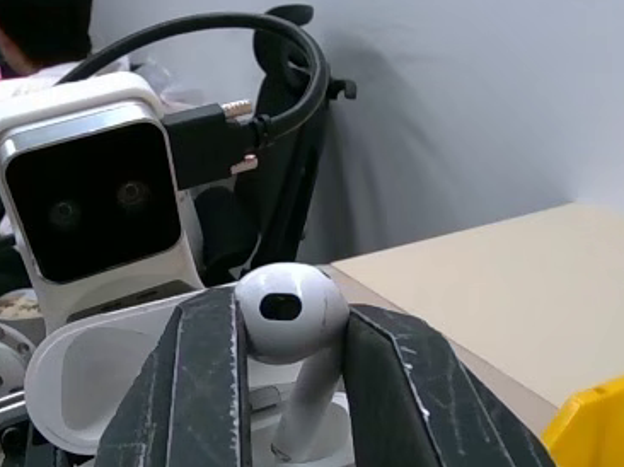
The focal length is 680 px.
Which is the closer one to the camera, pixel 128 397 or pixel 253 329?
pixel 128 397

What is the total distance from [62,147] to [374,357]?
9.8 centimetres

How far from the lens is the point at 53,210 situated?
15.6cm

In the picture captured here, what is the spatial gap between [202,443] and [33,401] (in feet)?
0.276

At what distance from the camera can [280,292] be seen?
95 millimetres

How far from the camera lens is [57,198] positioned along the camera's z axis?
155mm

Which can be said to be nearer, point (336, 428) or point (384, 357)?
point (384, 357)

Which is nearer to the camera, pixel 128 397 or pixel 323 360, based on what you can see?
pixel 128 397

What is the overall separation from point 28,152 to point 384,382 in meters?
0.105

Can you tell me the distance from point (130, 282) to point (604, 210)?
836 millimetres

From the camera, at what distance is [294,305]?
0.095 m

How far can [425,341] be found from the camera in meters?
0.080

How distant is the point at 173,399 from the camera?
0.066 m

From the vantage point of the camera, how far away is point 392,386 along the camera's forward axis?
7.5 cm

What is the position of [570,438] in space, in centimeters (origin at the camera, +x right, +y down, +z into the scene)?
(13.7, 11.0, 36.7)

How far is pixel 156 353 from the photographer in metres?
0.075

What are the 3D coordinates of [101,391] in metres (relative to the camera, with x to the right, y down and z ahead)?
(-0.044, 0.033, 0.137)

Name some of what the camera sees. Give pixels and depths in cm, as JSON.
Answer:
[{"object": "tiny glossy white plastic earbud", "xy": [294, 317], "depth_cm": 9.4}]
